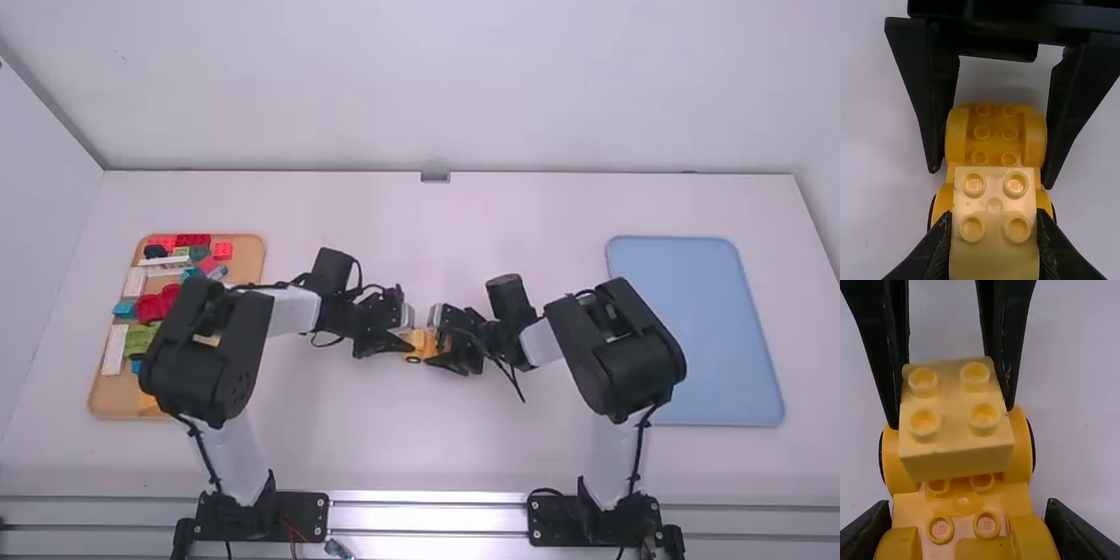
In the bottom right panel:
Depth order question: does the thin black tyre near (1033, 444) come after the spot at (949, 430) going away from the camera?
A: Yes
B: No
A: Yes

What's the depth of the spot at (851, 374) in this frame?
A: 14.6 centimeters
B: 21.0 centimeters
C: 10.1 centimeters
A: 14.6 centimeters

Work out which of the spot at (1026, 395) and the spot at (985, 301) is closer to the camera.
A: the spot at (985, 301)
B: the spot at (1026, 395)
A: the spot at (985, 301)

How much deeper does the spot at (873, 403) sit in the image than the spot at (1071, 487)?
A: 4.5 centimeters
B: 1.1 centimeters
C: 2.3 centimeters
C: 2.3 centimeters

